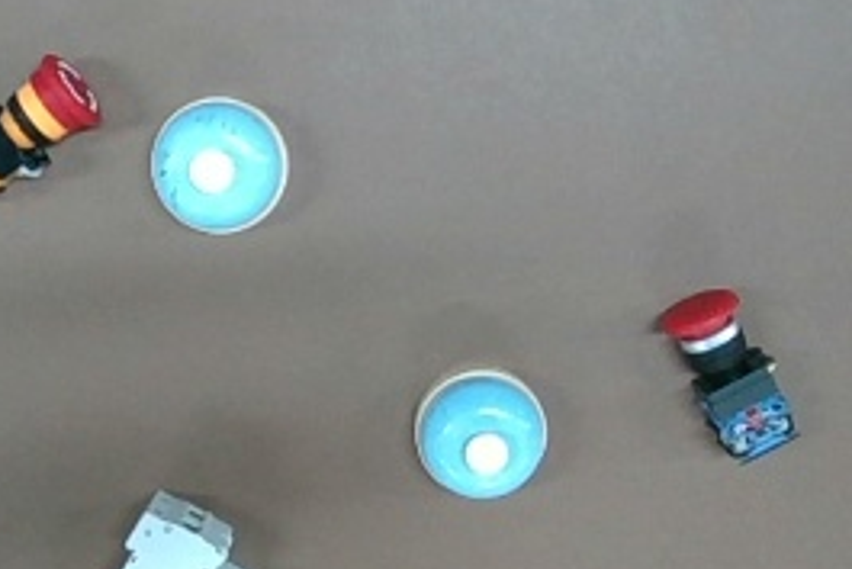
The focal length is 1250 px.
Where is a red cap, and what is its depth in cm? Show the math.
Position in the image: (62, 91)
Opposite edges: (42, 63), (90, 127)
Apparent span = sqrt((90 - 42)^2 + (127 - 63)^2) = 80 px
Real span ≈ 3.5 cm
Depth = focal length * real span / apparent span = 1250 * 3.5 / 80 = 54.7 cm
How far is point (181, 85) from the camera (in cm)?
59.1
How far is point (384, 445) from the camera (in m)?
0.619
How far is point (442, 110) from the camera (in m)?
0.596
